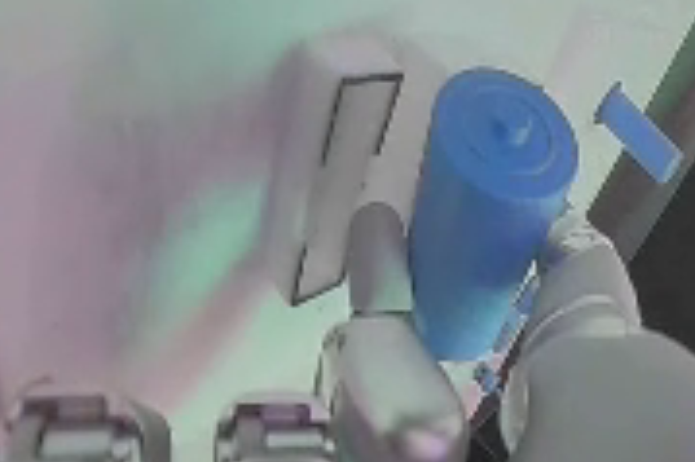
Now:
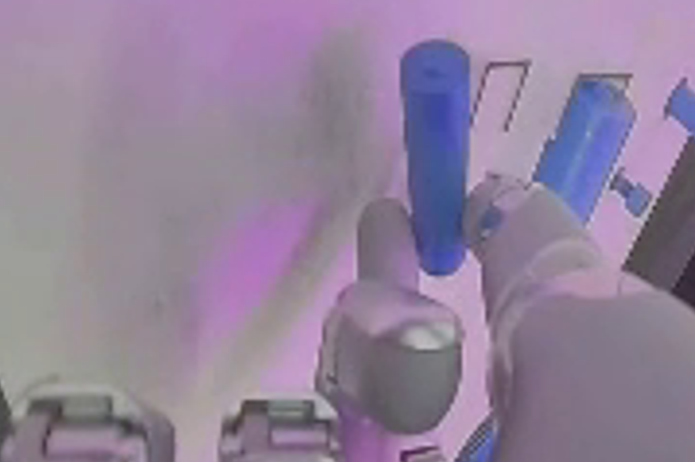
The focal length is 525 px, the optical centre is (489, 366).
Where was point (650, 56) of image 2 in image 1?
[587, 62]
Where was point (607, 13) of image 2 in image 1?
[528, 14]
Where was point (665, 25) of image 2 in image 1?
[600, 30]
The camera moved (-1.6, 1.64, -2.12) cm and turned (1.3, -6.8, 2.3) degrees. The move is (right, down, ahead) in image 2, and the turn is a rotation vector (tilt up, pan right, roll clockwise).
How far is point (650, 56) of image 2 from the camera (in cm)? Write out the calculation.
In image 1: (587, 62)
Lens distortion: too large to triangulate
Estimated depth ≈ 21.7 cm
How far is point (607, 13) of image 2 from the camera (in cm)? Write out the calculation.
In image 1: (528, 14)
Lens distortion: too large to triangulate
Estimated depth ≈ 17.0 cm
